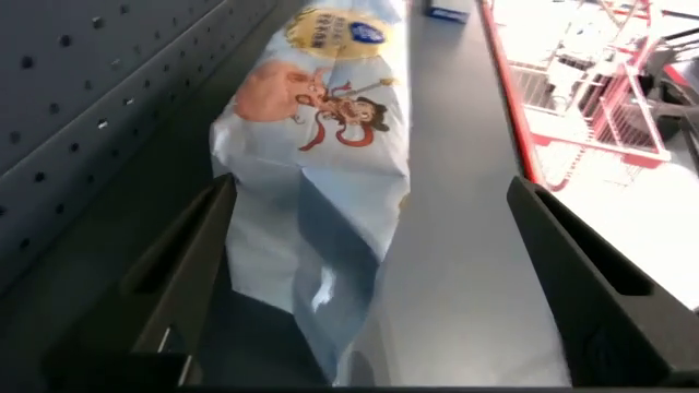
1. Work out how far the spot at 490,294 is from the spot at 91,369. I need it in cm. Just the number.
19.8
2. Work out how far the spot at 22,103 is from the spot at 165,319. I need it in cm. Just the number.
16.8
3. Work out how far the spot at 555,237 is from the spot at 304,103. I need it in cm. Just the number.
9.7
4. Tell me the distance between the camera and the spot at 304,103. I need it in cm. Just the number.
13.7
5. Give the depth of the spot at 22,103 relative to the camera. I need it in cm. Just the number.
16.8
